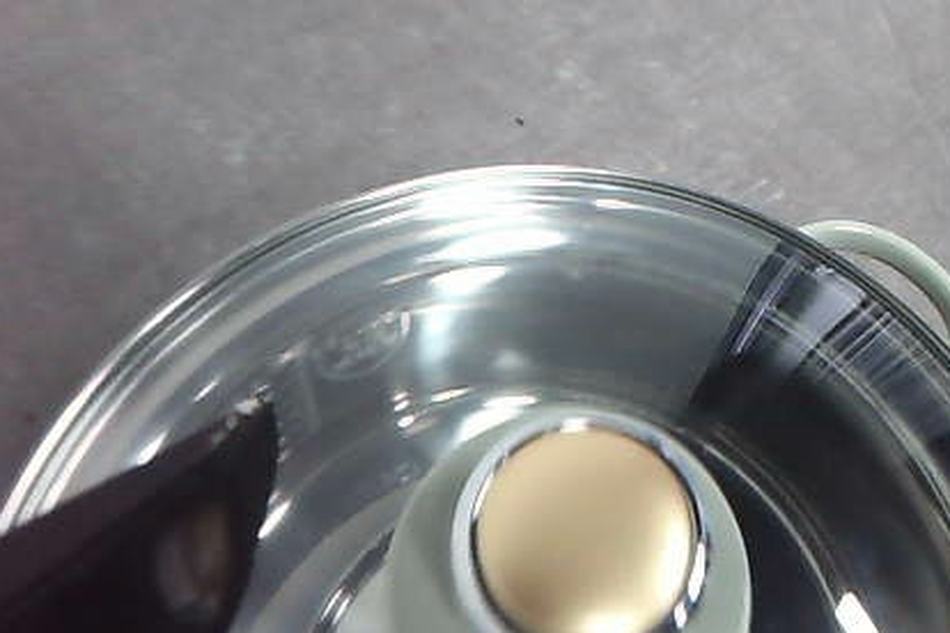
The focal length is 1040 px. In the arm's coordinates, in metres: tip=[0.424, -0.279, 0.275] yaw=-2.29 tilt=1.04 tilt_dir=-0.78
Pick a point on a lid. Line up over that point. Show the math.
Lid: at (623, 505)
Spot straight below the gripper: (593, 605)
Error right in the picture ≈ 0.005 m
Error up in the picture ≈ 0.017 m
Picture right, in the arm's axes = (cos(yaw), sin(yaw)) = (cos(-2.29), sin(-2.29)) = (-0.659, -0.752)
Picture up, in the arm's axes = (-sin(yaw), cos(yaw)) = (0.752, -0.659)
Move = error right · picture right + error up · picture up = 0.005 · (-0.659, -0.752) + 0.017 · (0.752, -0.659) = (0.009, -0.015) m
Target = tip + move = (0.424, -0.279) + (0.009, -0.015) = (0.433, -0.294) m
Length of the move = √(0.009² + (-0.015)²) = 0.017 m
Lined up to begin with (within 0.02 m)? 0.017 < 0.02, so yes
